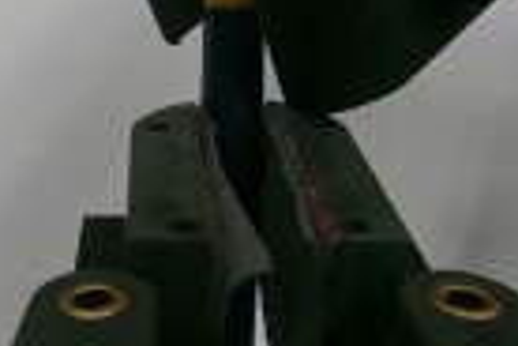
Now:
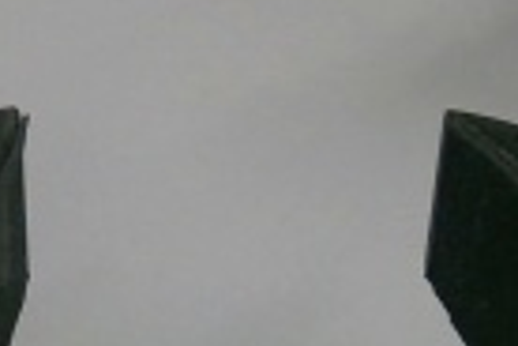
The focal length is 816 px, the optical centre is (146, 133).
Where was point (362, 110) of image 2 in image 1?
out of view
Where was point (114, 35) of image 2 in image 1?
out of view
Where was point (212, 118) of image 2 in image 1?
out of view
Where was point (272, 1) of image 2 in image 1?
out of view
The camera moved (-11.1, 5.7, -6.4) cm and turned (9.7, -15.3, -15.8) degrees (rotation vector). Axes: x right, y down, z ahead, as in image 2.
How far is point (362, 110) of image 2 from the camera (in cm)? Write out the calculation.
Same point in image 1: out of view, so can't triangulate
Depth by eye ≈ 27.6 cm
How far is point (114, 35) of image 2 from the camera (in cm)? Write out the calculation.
Same point in image 1: out of view, so can't triangulate
Depth by eye ≈ 29.2 cm
